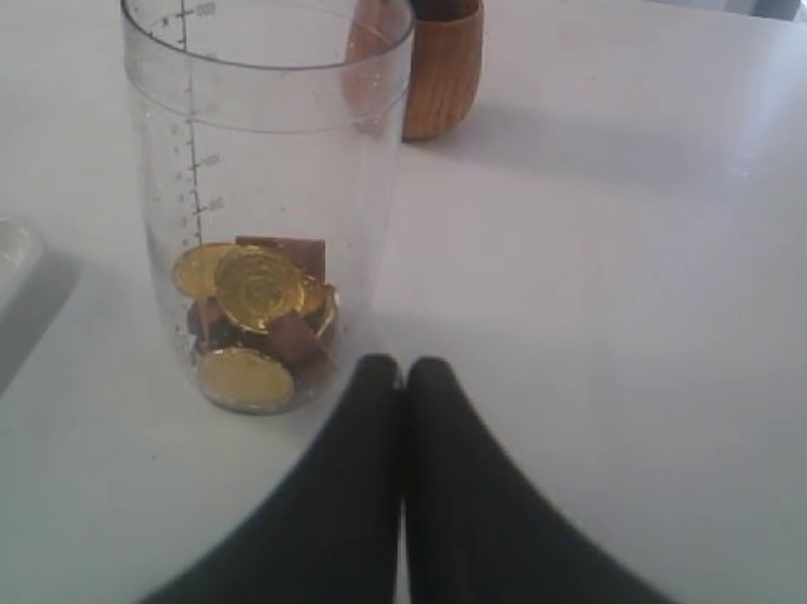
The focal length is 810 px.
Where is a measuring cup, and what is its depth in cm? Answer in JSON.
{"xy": [278, 167], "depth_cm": 23.4}
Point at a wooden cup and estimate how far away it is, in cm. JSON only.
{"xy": [451, 14], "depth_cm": 46.5}
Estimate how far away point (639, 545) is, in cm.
28.9
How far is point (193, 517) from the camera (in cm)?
28.0
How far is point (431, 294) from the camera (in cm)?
38.1
